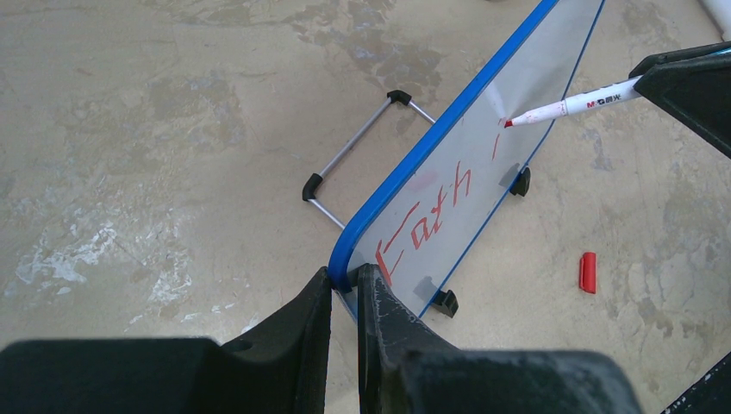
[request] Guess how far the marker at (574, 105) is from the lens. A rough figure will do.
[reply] 19 cm
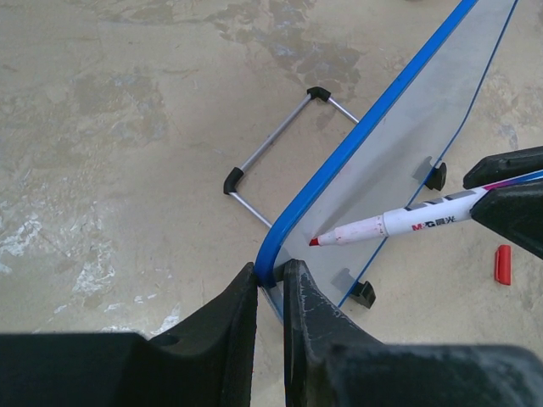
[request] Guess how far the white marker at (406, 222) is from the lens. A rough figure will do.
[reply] 13 cm
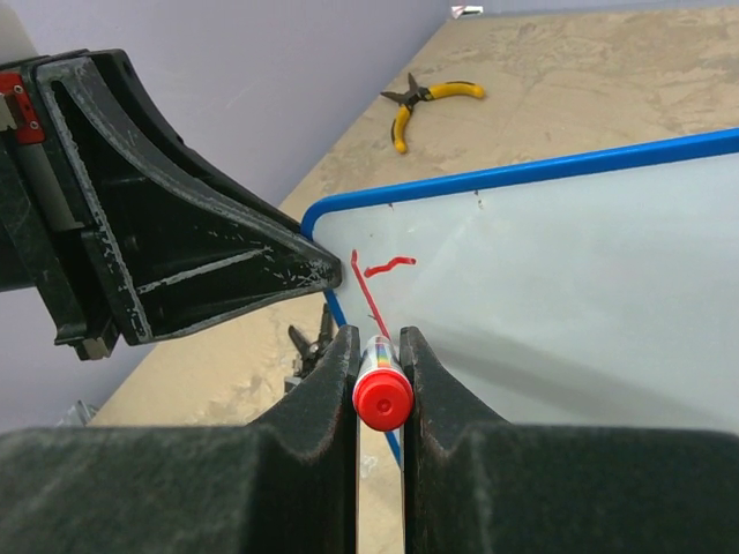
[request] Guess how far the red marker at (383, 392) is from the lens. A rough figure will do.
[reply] 9 cm
